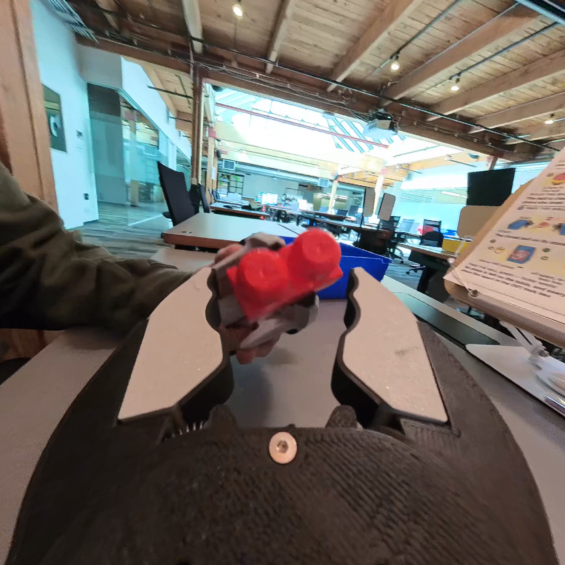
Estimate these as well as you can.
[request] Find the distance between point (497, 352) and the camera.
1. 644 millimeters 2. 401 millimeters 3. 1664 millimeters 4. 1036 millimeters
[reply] 2.
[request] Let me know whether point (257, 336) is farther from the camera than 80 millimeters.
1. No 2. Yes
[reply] 2.
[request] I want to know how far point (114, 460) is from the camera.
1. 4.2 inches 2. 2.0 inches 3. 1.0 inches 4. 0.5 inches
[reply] 2.
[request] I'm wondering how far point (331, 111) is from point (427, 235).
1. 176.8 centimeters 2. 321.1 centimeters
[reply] 2.
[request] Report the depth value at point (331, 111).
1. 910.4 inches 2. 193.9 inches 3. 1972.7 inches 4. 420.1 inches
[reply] 2.
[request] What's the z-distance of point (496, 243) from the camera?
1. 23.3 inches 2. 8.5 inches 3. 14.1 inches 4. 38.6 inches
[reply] 3.
